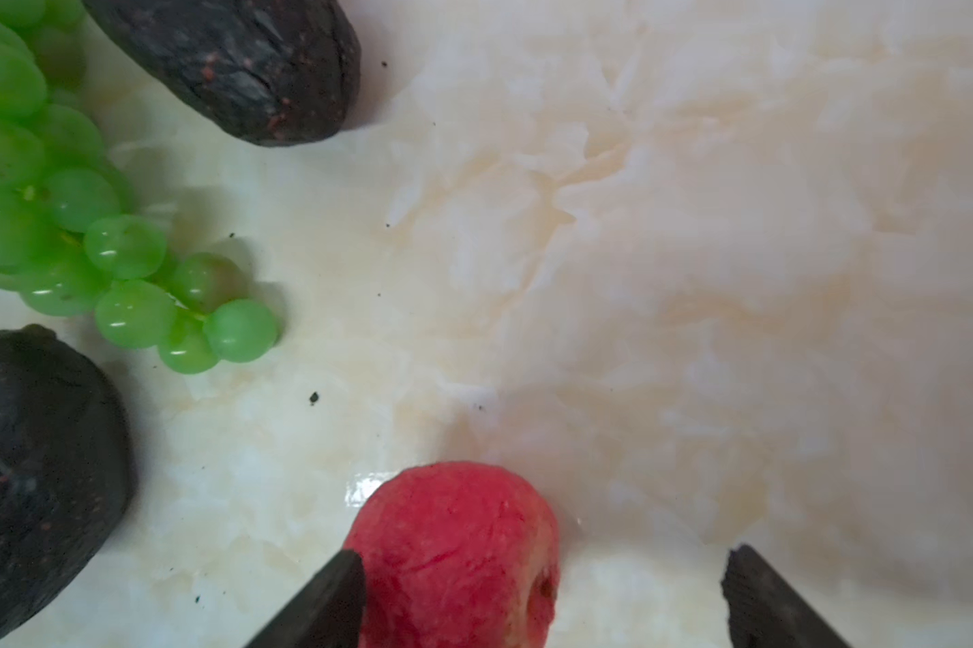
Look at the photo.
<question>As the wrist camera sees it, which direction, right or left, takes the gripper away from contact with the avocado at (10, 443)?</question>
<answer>right</answer>
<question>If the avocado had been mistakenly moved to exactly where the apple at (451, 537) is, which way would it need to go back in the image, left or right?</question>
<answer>left</answer>
